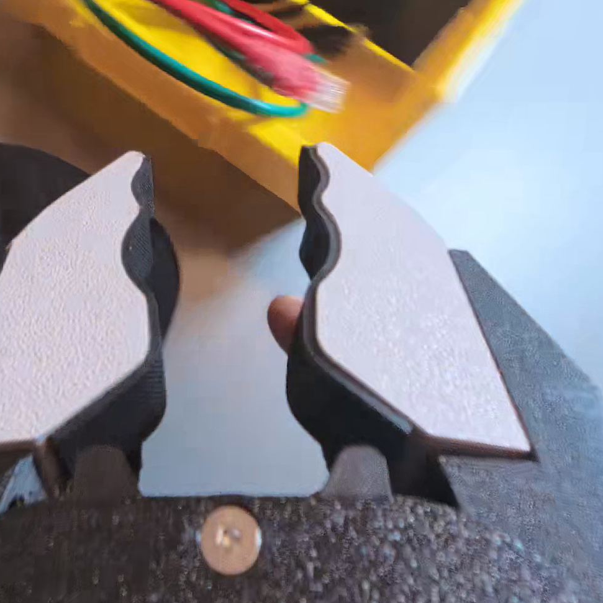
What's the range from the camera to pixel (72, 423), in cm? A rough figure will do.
~7 centimetres
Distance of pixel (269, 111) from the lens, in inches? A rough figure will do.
~7 inches
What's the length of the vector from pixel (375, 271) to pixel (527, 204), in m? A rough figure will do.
~0.24 metres
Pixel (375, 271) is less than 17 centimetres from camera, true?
yep
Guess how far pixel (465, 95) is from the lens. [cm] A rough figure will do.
~31 centimetres
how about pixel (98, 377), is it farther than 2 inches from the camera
yep
